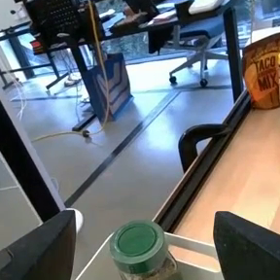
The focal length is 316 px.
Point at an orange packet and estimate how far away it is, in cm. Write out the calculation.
Location: (263, 71)
Edges: (256, 108), (269, 35)
Span in the image = √((269 − 256)² + (108 − 35)²) = 74 px
Real span ≈ 11.6 cm
Distance from the camera = focal length × real span / span in the image = 316 × 11.6 / 74 = 49.5 cm
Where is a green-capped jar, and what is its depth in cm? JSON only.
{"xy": [146, 276], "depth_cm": 23.5}
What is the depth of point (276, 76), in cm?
51.0
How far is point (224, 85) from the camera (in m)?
2.707
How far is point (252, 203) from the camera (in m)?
0.380
